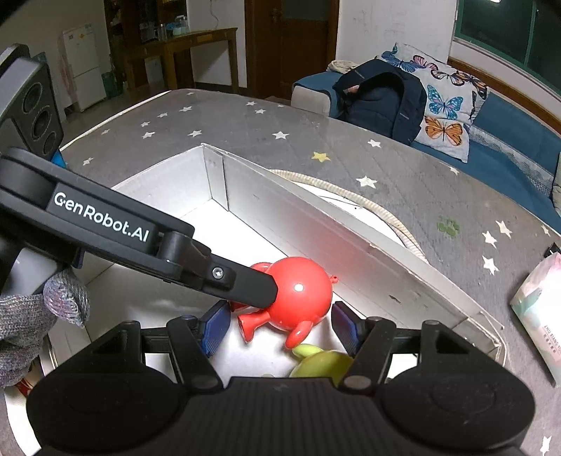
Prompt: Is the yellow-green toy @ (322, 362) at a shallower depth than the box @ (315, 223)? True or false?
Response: True.

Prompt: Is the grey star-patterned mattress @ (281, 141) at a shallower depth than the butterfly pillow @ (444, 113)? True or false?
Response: True.

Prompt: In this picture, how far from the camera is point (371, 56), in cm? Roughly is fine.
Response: 139cm.

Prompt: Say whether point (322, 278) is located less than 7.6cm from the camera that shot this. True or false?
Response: False.

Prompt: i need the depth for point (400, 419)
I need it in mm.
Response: 41mm.

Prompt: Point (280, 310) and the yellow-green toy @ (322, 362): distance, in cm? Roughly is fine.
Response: 4cm.

